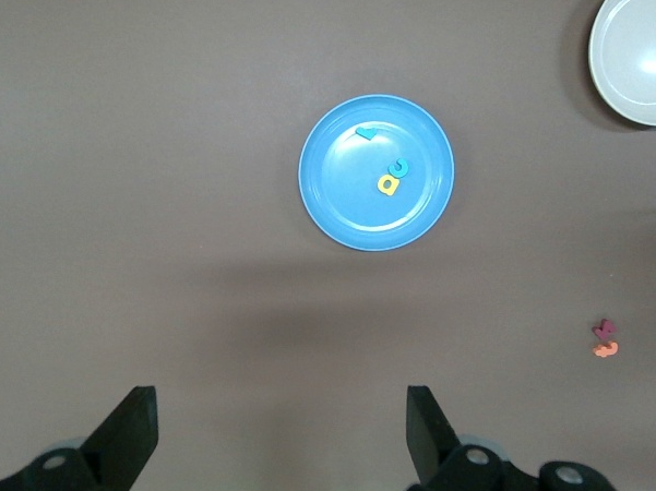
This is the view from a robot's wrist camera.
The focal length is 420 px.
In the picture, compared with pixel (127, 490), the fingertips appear higher.
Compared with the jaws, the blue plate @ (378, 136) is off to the right.
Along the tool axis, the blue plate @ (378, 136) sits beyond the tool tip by 0.396 m.
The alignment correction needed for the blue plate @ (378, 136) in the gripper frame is 0.097 m right and 0.155 m up.
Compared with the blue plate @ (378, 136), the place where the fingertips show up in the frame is lower.
